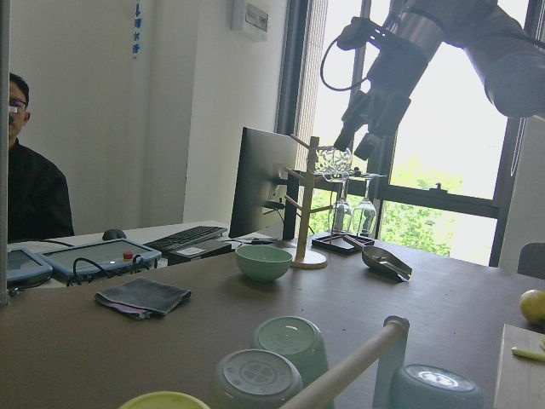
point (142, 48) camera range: 256.5 centimeters
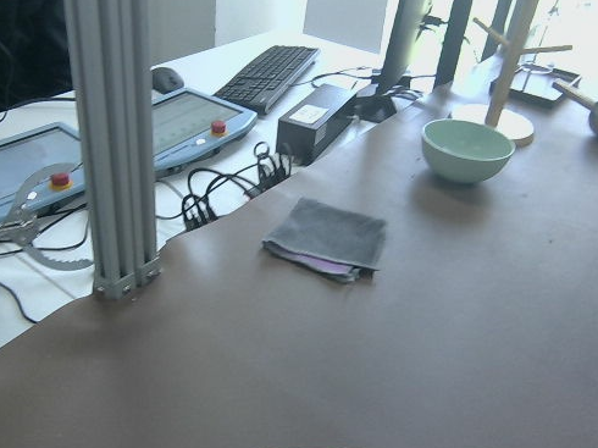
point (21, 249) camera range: 80.5 centimeters
